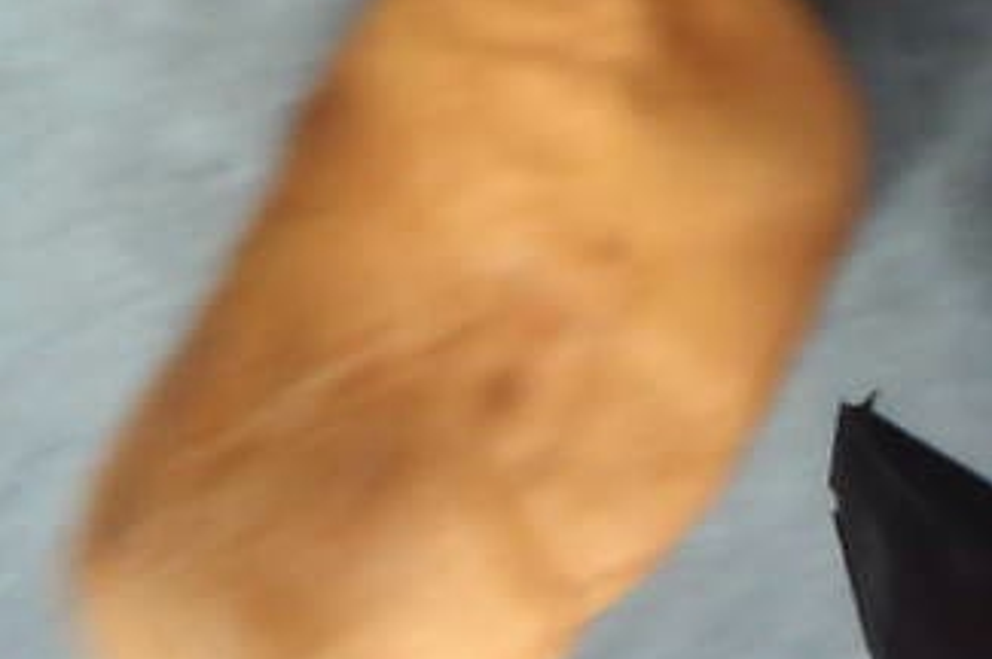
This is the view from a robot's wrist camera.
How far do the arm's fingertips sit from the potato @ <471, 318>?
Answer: 0.016 metres in a straight line.
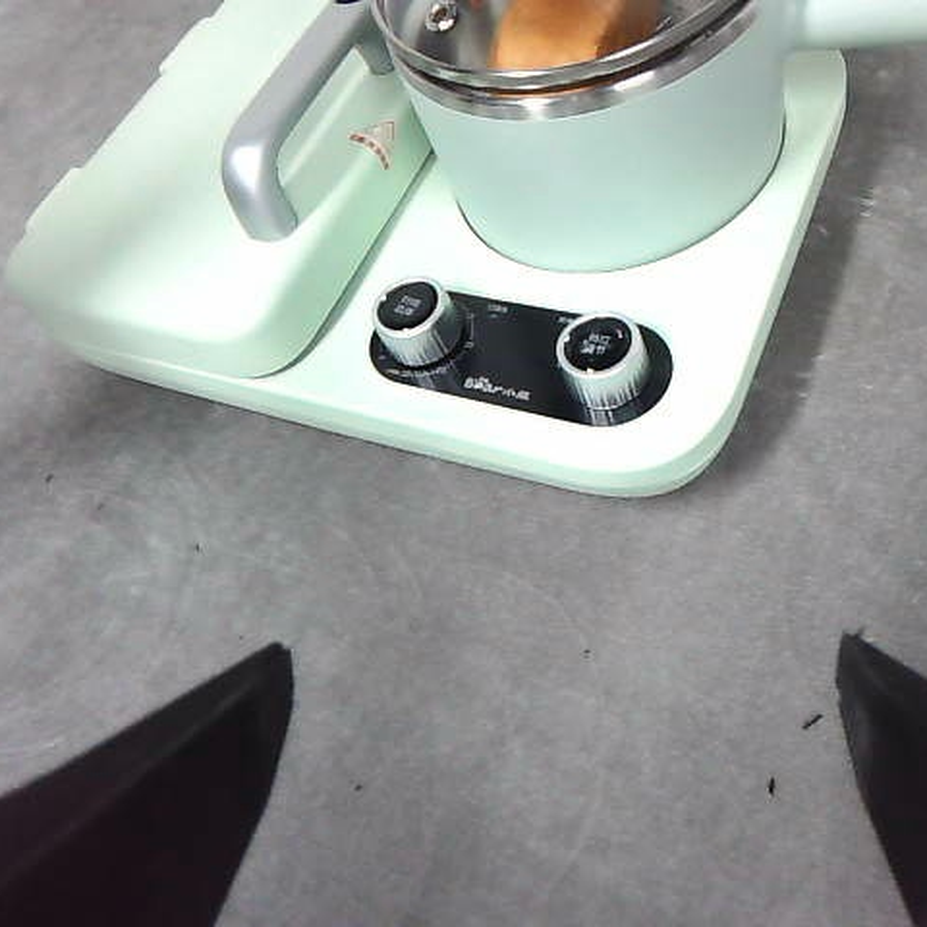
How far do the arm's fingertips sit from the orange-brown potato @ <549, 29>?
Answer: 0.280 metres in a straight line.
